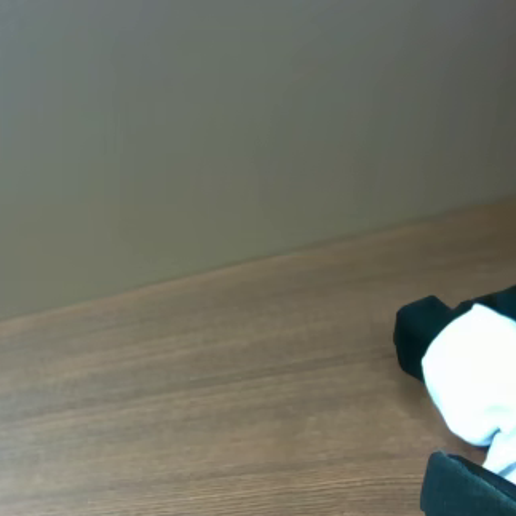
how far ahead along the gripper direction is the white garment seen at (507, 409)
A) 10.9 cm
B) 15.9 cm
B)
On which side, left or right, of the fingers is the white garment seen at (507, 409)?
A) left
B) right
B)
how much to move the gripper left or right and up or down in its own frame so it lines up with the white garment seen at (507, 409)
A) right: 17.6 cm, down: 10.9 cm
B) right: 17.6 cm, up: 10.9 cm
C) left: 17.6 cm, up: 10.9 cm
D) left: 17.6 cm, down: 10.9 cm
A)
